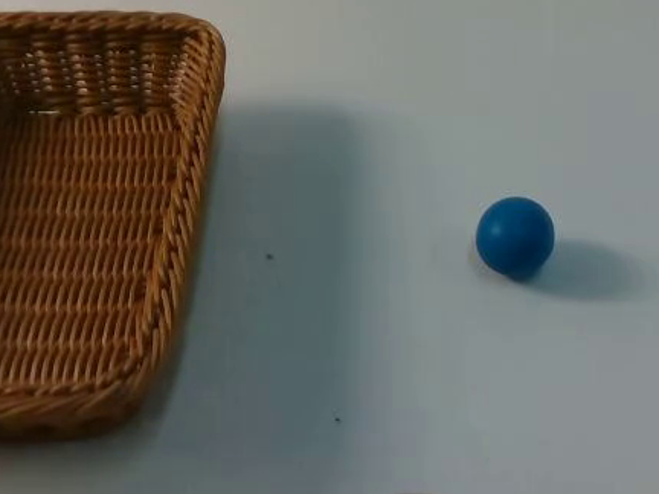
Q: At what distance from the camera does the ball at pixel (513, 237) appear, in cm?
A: Approx. 49.4 centimeters
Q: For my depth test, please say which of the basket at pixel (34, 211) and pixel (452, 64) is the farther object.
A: Pixel (452, 64)
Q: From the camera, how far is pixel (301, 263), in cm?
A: Approx. 53.7 centimeters
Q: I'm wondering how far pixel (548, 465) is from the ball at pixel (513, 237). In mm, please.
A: Approx. 125 millimeters
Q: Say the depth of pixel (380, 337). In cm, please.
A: Approx. 49.5 centimeters
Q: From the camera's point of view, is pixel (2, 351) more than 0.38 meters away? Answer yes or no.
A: Yes
